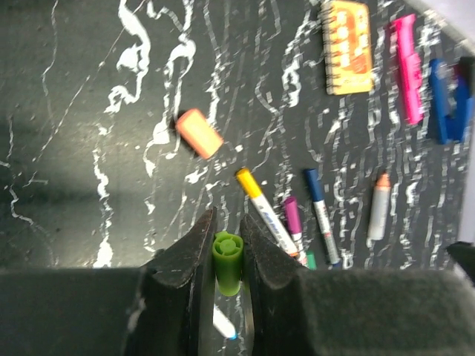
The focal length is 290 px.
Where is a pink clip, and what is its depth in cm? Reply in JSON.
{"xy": [407, 67], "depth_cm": 42.7}
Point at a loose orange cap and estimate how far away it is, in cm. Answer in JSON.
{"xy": [199, 133], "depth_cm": 24.2}
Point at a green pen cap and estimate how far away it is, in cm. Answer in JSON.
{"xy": [228, 256], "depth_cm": 11.1}
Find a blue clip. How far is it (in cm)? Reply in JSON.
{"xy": [447, 100], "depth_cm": 50.9}
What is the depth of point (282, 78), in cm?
31.0
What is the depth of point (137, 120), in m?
0.231
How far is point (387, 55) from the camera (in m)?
0.414
